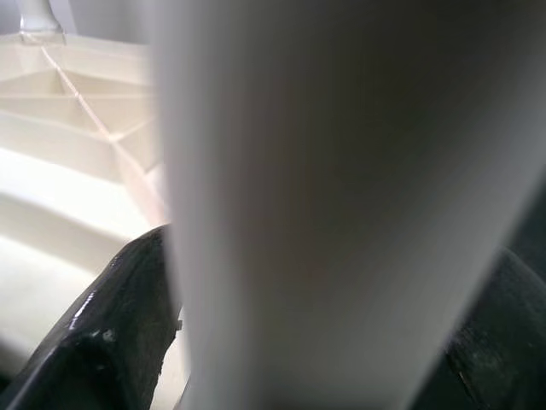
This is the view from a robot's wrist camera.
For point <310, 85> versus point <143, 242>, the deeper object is point <143, 242>.
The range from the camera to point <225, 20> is 5.6 cm.
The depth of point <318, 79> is 4.7 cm.
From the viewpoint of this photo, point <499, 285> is 6.1 cm away.
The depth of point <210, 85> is 6.2 cm.
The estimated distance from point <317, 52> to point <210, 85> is 2.3 cm.
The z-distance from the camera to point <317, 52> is 4.7 cm.
